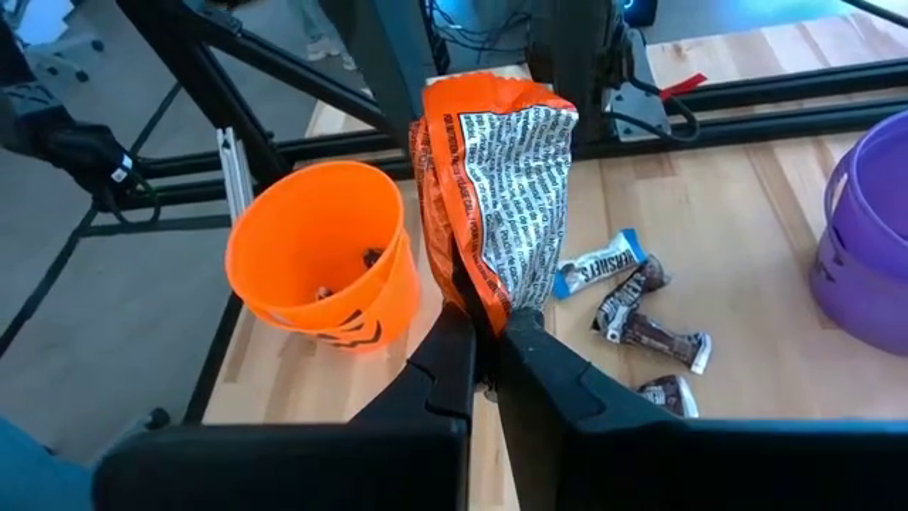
> The orange candy bag — how wide is it in reality?
3.3 centimetres
> Give me a length estimate for the orange candy bag.
4.8 centimetres
